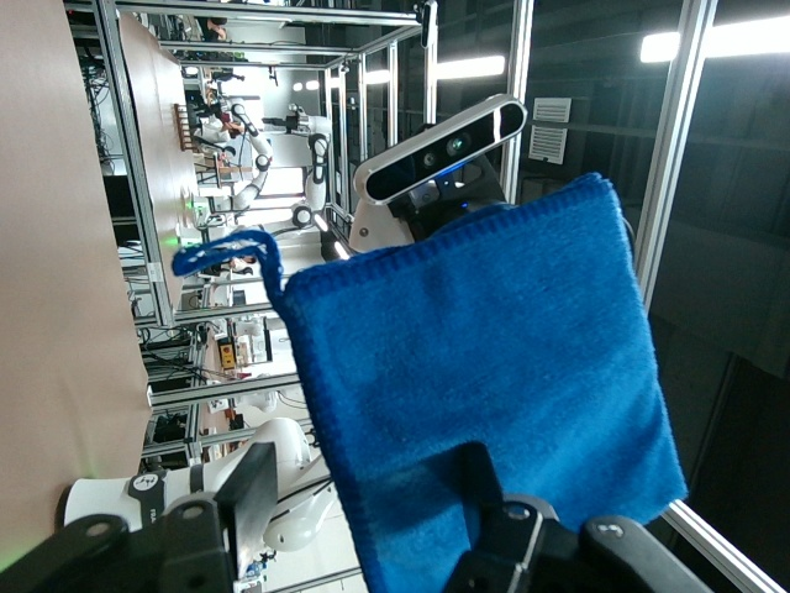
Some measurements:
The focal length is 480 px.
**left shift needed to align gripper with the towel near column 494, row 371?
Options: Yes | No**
No

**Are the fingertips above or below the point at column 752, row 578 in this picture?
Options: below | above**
above

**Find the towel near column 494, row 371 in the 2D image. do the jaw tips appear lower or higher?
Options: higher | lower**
lower

